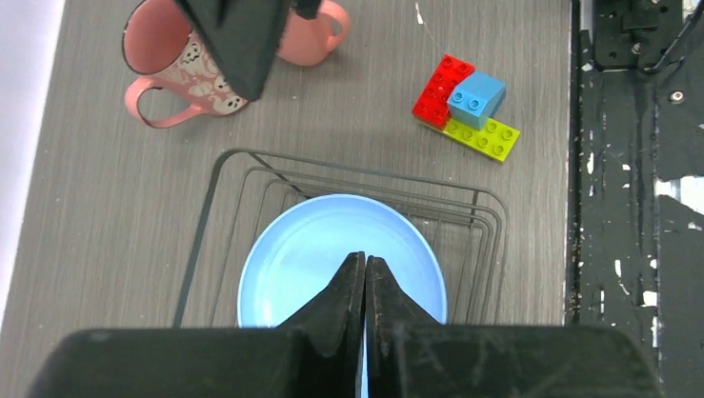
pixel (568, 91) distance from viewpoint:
15.0 in
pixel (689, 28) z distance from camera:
13.4 in
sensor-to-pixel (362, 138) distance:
17.5 in
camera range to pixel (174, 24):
16.9 in
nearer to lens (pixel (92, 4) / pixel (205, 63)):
Pixel (205, 63)
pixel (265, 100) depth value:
19.5 in
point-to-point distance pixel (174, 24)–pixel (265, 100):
4.7 in
